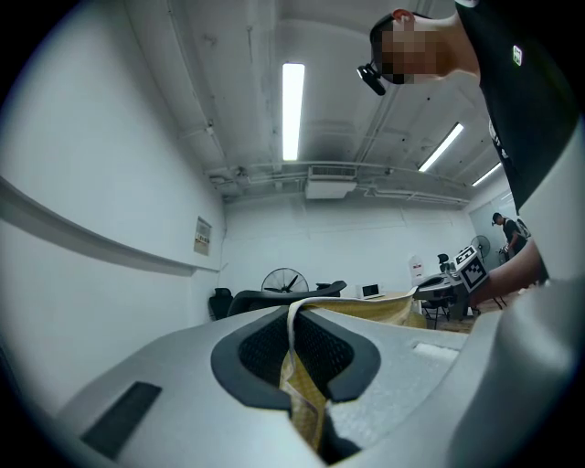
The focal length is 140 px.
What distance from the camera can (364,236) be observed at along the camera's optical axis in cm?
291.4

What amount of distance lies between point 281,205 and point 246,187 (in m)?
0.935

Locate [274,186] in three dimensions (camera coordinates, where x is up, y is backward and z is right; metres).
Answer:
(1.104, -3.112, -0.448)

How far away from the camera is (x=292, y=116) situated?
4.181 feet

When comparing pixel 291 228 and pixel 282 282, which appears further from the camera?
pixel 291 228

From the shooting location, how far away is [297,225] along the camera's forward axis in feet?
9.636

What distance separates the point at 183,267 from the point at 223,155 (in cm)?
178.8

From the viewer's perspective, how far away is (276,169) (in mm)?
2538

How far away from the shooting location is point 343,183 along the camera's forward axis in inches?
100.54

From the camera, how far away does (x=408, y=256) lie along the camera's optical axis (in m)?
2.795

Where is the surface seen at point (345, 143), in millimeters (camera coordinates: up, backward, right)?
(1769, -2332, 1019)

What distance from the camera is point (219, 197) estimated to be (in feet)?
9.040

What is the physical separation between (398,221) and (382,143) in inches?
78.03

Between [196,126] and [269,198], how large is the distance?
79.30 inches

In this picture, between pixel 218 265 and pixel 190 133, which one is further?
pixel 218 265

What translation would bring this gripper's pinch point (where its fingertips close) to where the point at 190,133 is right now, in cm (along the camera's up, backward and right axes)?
(136.8, -120.9, -135.9)

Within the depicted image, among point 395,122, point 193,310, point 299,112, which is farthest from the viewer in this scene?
point 395,122

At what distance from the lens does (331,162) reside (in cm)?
218.5

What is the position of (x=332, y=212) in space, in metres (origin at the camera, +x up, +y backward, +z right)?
(0.493, -3.067, 0.876)

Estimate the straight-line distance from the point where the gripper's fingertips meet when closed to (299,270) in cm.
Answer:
260.9

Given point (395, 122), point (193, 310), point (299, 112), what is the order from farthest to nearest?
point (395, 122) → point (193, 310) → point (299, 112)

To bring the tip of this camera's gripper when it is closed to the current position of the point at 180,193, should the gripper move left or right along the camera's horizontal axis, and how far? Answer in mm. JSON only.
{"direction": "left", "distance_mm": 1531}

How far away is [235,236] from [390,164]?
167.15 inches

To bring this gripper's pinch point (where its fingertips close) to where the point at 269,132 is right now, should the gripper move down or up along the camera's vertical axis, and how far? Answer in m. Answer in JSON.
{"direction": "up", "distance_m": 1.647}

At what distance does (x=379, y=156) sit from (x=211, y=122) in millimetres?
3484

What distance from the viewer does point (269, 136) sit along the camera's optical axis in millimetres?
1931

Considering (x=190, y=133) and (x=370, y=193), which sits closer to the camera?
(x=190, y=133)
